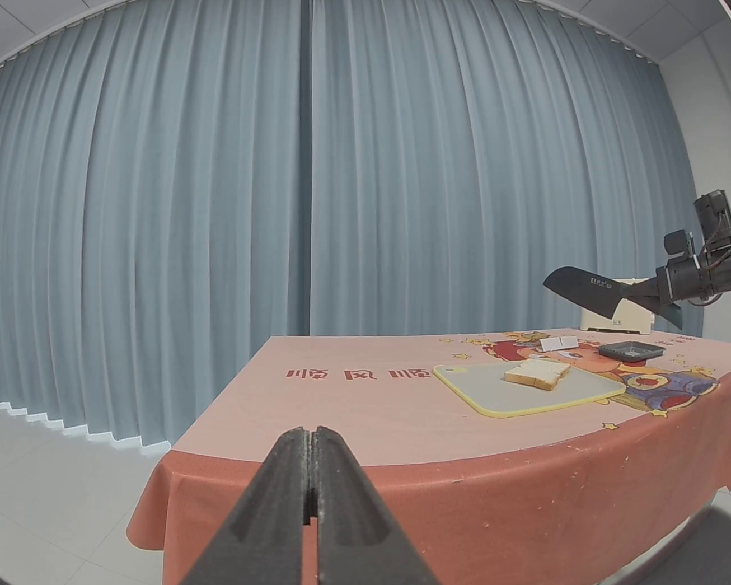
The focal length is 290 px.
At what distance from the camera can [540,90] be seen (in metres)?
1.41

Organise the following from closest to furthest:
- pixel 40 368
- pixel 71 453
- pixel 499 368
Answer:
1. pixel 499 368
2. pixel 71 453
3. pixel 40 368

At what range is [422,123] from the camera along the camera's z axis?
4.341ft

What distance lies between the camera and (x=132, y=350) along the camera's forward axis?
111.1 centimetres

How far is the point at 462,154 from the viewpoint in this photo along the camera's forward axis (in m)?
1.35

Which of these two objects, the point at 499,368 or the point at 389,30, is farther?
the point at 389,30

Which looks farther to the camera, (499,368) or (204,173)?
(204,173)

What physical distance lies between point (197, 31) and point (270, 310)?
5.378ft

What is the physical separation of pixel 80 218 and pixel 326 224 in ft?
4.34

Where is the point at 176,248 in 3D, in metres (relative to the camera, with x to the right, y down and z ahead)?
(-0.866, -0.207, 1.157)

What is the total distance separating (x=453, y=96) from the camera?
4.405ft

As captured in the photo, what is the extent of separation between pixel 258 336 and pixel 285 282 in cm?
27.2

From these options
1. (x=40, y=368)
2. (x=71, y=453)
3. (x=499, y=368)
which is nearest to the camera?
(x=499, y=368)

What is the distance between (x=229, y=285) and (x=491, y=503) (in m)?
1.24

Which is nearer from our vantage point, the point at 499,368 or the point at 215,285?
the point at 499,368

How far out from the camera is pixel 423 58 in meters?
1.31

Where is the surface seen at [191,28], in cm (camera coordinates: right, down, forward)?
(-89.9, -152.2, 107.8)

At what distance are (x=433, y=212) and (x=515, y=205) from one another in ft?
1.47

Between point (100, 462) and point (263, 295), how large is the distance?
1.20 metres

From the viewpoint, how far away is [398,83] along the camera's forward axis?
4.239ft

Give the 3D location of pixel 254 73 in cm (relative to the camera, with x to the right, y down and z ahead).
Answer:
(-49.7, -109.4, 114.5)

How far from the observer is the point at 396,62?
129.1 cm

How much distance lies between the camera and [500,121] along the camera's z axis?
4.516ft
